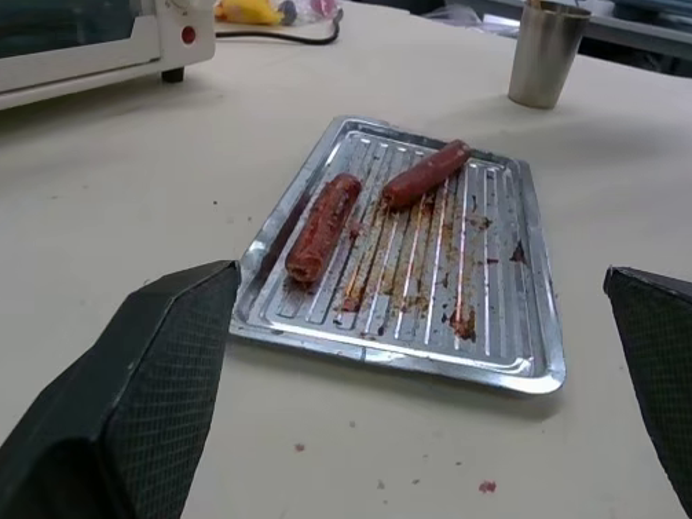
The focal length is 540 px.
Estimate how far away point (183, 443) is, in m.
0.076
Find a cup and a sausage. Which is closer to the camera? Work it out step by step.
Cup: pixel (549, 35), depth: about 49.8 cm
Sausage: pixel (308, 258), depth: about 24.7 cm
Compare the depths: 24.7 < 49.8
Closer: sausage
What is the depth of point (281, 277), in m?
0.248
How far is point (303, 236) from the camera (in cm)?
26.1
